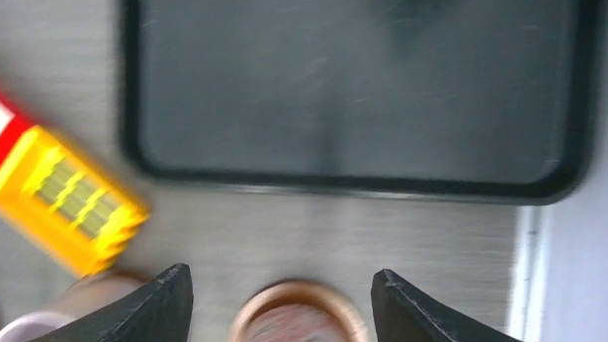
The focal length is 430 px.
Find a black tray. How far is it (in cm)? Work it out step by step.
Pixel: (403, 87)
Endpoints: (124, 91), (592, 91)
Span in pixels = 592 - 124 = 468 px
True span ≈ 33.2 cm
Distance from the camera = focal length · true span / span in pixels = 430 · 33.2 / 468 = 30.5 cm
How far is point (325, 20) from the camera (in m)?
0.316
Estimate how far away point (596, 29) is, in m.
0.286
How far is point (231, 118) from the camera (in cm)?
32.8
